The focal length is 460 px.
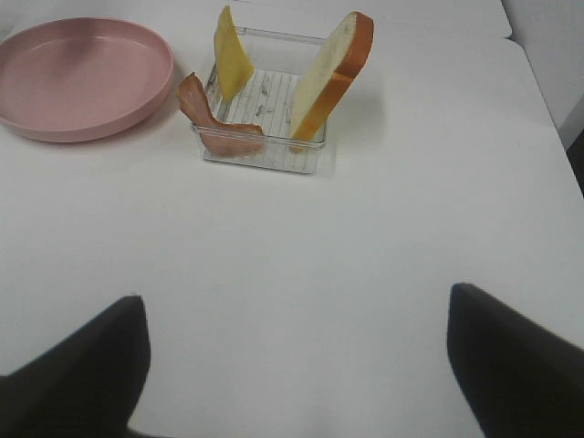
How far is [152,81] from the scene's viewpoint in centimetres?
53.9

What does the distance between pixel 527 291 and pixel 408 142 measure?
0.650 ft

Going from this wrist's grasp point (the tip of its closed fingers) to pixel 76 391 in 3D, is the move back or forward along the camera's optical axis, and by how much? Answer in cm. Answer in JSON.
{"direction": "back", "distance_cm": 3.8}

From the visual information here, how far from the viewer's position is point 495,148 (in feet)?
1.700

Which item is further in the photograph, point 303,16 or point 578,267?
point 303,16

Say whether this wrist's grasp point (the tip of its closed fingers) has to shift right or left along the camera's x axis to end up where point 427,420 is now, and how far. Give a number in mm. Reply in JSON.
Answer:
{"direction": "right", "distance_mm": 97}

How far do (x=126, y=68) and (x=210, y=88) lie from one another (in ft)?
0.415

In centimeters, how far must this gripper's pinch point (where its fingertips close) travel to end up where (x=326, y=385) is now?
24.4

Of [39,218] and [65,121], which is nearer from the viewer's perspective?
[39,218]

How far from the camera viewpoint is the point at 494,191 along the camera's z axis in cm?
47.7

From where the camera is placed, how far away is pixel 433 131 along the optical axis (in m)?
0.529

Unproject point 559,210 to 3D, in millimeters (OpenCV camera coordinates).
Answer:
(271, 8, 466)

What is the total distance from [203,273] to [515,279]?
10.88 inches

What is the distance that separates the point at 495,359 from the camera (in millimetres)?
97

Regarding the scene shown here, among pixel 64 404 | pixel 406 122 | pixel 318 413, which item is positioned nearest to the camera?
pixel 64 404

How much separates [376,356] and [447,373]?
55 millimetres

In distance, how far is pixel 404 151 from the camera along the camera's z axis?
506 millimetres

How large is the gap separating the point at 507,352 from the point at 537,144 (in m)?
0.506

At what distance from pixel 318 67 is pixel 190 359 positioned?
0.310 metres

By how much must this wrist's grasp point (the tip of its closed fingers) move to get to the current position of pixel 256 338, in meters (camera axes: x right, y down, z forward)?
(-0.028, 0.076, 0.238)

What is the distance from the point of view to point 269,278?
1.290 ft

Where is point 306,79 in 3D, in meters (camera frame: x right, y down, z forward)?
(0.016, -0.138, 0.513)

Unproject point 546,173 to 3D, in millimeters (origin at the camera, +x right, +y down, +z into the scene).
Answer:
(274, -31, 498)

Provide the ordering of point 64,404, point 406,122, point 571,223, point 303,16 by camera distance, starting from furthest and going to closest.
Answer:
point 303,16, point 406,122, point 571,223, point 64,404

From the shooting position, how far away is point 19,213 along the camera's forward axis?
41.8 centimetres

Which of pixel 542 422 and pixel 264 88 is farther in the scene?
pixel 264 88

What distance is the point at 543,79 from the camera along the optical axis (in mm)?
589
